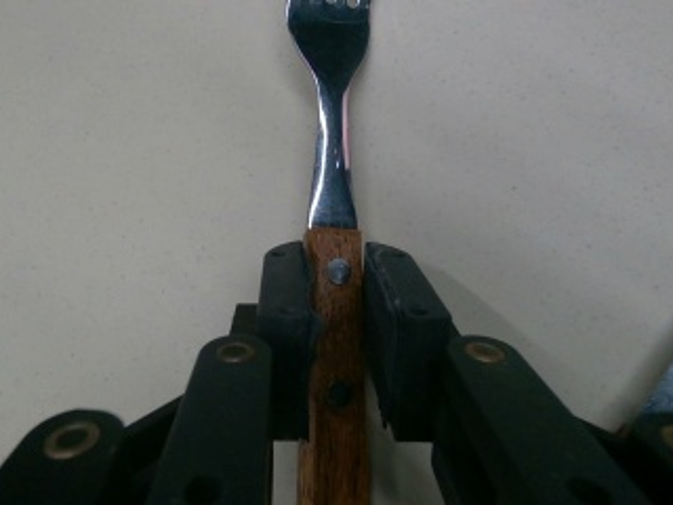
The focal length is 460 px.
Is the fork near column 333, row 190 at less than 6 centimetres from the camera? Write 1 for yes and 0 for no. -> 0
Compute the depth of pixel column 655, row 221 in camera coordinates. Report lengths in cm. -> About 11.1 centimetres from the camera.
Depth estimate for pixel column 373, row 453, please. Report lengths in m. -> I'd say 0.089 metres.
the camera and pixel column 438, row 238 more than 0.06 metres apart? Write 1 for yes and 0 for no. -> 1
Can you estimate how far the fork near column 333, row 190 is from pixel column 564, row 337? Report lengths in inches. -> They're about 2.4 inches apart.
